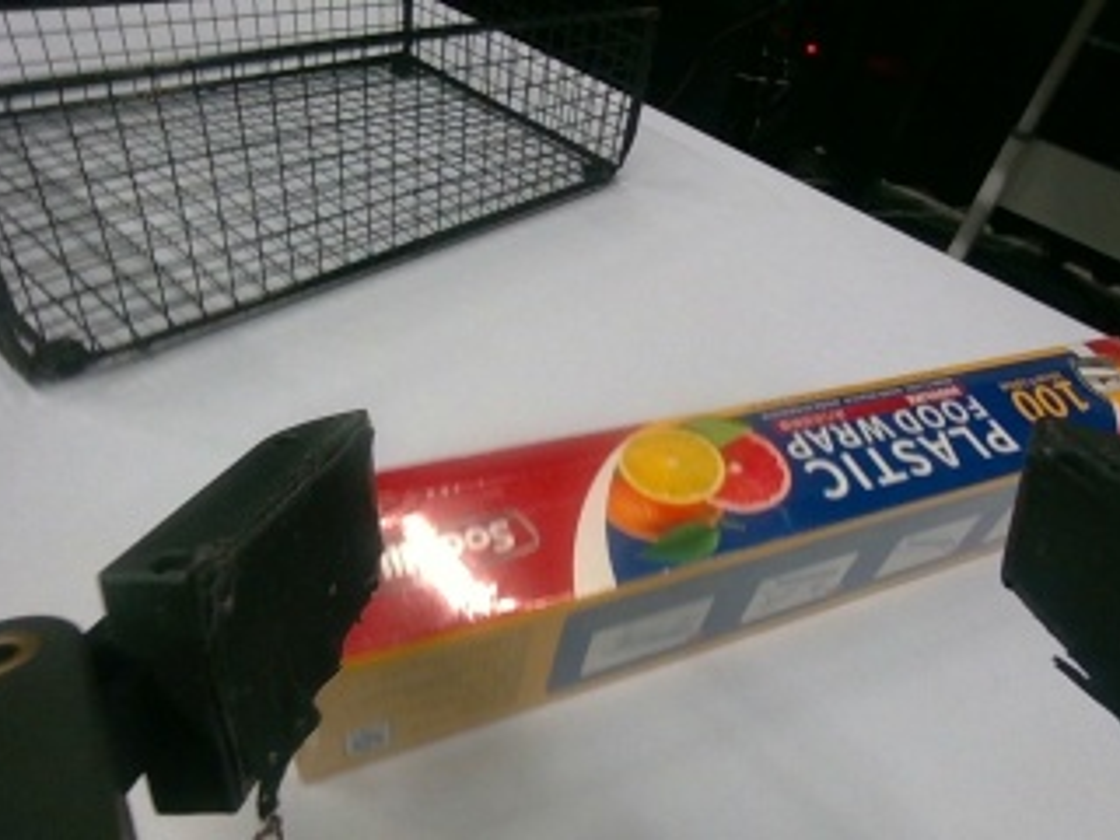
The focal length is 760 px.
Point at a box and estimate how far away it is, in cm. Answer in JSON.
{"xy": [593, 551], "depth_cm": 18.7}
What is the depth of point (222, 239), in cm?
33.7
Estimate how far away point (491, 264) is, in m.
0.369
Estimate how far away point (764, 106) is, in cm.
183.3
